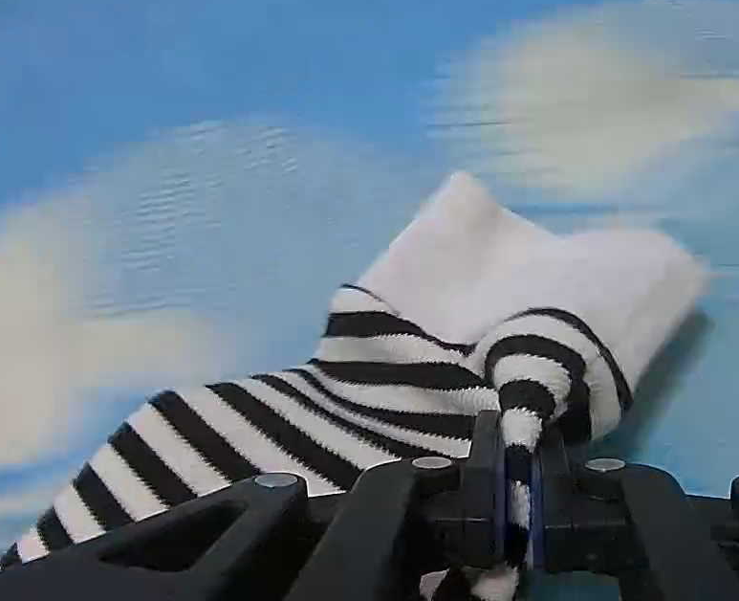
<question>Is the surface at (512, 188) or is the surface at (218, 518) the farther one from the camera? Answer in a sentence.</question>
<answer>My answer is the surface at (512, 188).</answer>
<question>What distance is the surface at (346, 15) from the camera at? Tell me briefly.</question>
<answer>48.1 centimeters, roughly.</answer>
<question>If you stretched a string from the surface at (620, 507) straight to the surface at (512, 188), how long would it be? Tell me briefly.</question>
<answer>26.4 centimeters or so.</answer>
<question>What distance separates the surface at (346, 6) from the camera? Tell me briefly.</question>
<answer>About 49.3 centimeters.</answer>
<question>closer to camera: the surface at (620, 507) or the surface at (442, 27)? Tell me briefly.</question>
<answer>Should be the surface at (620, 507).</answer>
